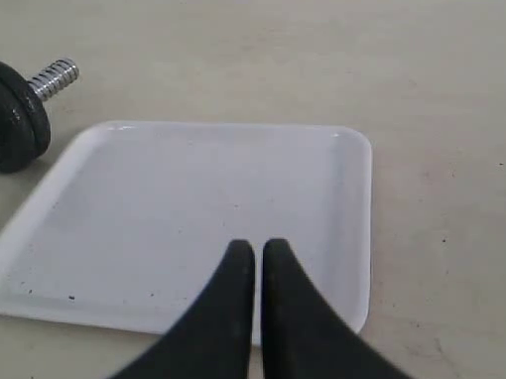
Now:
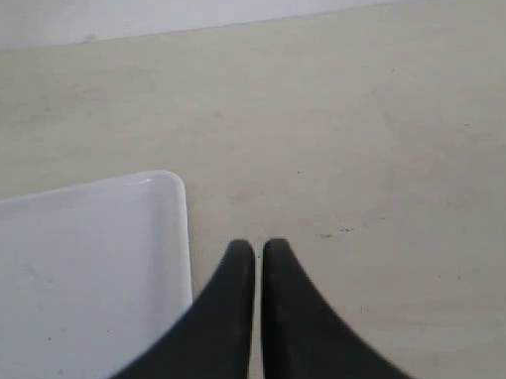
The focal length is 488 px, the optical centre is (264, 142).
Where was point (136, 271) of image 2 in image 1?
[315, 220]
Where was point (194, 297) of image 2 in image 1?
[372, 261]
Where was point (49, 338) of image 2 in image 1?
hidden
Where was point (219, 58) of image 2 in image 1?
[421, 25]
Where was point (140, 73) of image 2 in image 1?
[336, 29]
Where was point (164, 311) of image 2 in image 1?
[339, 265]
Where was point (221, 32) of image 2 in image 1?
out of view
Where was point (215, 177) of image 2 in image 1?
[404, 148]
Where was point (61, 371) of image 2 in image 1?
hidden
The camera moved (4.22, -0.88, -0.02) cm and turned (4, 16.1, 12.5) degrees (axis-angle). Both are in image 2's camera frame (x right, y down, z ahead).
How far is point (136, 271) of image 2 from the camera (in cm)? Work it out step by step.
Match in image 1: (315, 220)
Lens distortion: small
Corrected for the turn = (315, 220) rotated by (-4, -16.1, -12.5) degrees = (198, 258)
Disparity in x = 198 - 136 = 62 px
Pixels from centre = 198 - 264 = -66 px
Depth = (focal length × move right - pixels from centre × move ahead) / disparity = (488 × 4.22 - (-66) × (-0.02)) / 62 = (2059.36 - 1.32) / 62 = 2058.04 / 62 = 33.2 cm
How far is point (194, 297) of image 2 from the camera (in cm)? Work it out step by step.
Match in image 1: (372, 261)
Lens distortion: small
Corrected for the turn = (372, 261) rotated by (-4, -16.1, -12.5) degrees = (261, 282)
Disparity in x = 261 - 194 = 67 px
Pixels from centre = 261 - 264 = -3 px
Depth = (focal length × move right - pixels from centre × move ahead) / disparity = (488 × 4.22 - (-3) × (-0.02)) / 67 = (2059.36 - 0.06) / 67 = 2059.3 / 67 = 30.7 cm
